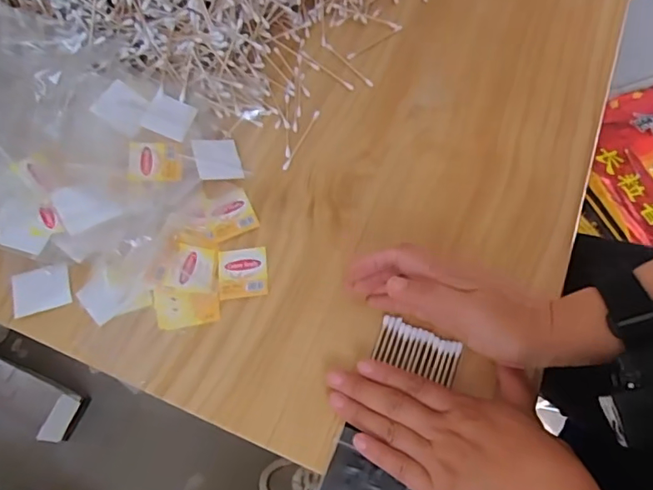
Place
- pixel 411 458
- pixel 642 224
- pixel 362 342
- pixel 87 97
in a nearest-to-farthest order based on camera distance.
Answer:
pixel 411 458, pixel 362 342, pixel 87 97, pixel 642 224

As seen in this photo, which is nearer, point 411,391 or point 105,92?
point 411,391

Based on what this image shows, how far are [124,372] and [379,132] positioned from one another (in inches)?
11.69

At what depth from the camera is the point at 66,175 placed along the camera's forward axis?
412 millimetres

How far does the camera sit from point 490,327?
0.965 feet

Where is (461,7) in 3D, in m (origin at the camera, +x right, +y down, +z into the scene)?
(0.147, -0.257, 0.536)

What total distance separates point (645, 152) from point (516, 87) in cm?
77.0

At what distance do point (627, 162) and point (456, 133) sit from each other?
794mm

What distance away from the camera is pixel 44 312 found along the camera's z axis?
39.1cm

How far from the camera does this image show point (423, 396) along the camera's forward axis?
0.334 m

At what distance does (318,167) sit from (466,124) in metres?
0.146

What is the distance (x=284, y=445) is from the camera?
34.3 centimetres

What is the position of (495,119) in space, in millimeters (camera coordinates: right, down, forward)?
(159, -118, 464)

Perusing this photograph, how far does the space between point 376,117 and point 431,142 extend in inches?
2.28

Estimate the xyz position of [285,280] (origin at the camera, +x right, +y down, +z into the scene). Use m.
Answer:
(-0.033, 0.028, 0.397)

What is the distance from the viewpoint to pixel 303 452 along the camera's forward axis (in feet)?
1.113

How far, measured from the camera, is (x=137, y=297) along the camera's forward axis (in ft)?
1.293

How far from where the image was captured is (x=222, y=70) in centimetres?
46.8

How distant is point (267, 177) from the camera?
0.440 meters

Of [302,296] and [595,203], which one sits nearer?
[302,296]

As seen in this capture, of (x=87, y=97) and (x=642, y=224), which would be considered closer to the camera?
(x=87, y=97)

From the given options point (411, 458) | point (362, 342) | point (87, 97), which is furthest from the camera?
point (87, 97)

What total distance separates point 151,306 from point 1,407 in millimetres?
725
